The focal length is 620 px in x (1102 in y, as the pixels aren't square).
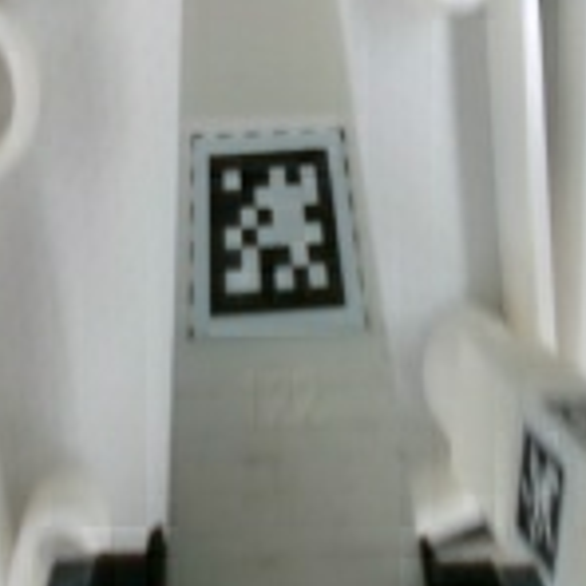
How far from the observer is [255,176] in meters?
0.09

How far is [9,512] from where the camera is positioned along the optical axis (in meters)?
0.23

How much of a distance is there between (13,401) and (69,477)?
0.086 feet

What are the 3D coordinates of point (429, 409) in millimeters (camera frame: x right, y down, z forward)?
(57, 27, 268)

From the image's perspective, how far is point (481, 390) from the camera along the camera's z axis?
0.23m

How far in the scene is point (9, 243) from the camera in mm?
222

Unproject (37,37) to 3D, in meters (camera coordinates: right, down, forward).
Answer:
(-0.090, -0.051, 0.215)

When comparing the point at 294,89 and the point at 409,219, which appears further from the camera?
the point at 409,219

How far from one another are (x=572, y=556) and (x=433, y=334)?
87 millimetres

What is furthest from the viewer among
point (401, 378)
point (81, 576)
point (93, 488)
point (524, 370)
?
point (401, 378)

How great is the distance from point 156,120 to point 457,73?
0.386ft

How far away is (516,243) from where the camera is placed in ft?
0.86

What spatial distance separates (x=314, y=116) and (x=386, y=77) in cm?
15.6

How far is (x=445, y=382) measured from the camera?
9.91 inches

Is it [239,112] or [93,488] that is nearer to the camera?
[239,112]

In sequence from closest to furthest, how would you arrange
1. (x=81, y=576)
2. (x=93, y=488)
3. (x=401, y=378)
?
1. (x=81, y=576)
2. (x=93, y=488)
3. (x=401, y=378)

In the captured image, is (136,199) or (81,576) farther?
(136,199)

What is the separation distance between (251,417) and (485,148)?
0.20m

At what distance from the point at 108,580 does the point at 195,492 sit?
1.8cm

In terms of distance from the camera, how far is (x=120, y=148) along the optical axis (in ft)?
0.74

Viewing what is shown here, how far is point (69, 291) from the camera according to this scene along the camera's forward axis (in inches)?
9.01

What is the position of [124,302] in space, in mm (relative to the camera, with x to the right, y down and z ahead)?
(-64, 2, 234)

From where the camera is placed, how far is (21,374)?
0.752 ft
